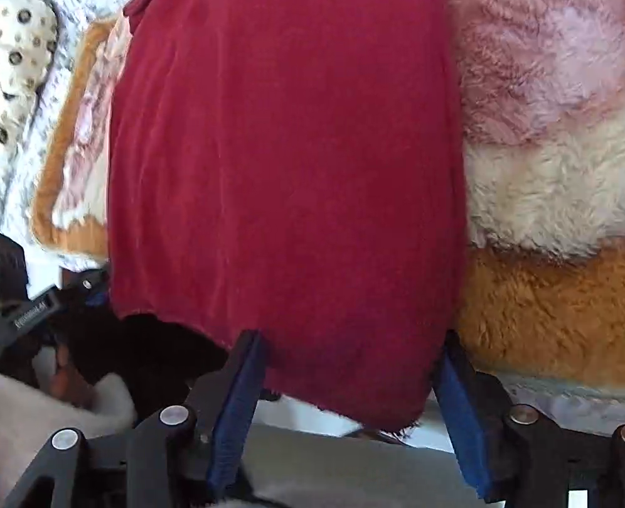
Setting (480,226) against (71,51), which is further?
(71,51)

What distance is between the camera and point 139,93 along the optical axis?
264mm

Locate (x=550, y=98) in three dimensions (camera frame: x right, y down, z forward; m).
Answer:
(0.065, -0.043, 0.086)

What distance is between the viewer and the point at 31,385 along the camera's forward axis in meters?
0.259

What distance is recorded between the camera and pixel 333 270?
118 millimetres

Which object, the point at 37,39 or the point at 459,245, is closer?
the point at 459,245

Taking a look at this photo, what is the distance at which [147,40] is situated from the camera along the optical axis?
27.2 centimetres

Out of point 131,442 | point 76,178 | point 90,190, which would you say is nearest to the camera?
point 131,442

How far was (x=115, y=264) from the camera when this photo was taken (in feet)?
0.897

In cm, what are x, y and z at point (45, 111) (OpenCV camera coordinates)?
(-57.6, -29.4, 64.0)

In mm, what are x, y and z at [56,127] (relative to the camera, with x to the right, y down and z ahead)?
(-519, -245, 625)

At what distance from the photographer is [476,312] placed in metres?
0.106

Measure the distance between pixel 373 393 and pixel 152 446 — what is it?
0.072 metres

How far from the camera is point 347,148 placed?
4.61 inches

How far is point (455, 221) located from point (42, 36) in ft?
3.019

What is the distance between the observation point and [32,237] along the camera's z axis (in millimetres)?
627

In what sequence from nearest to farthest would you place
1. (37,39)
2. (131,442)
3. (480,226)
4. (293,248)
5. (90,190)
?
1. (131,442)
2. (480,226)
3. (293,248)
4. (90,190)
5. (37,39)

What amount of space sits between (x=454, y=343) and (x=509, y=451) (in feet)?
0.136

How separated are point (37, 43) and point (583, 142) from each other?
0.935 meters

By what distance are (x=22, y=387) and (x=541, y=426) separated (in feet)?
1.184

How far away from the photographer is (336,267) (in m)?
0.118

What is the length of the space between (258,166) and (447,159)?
0.066 m

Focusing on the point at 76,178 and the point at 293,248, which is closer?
the point at 293,248
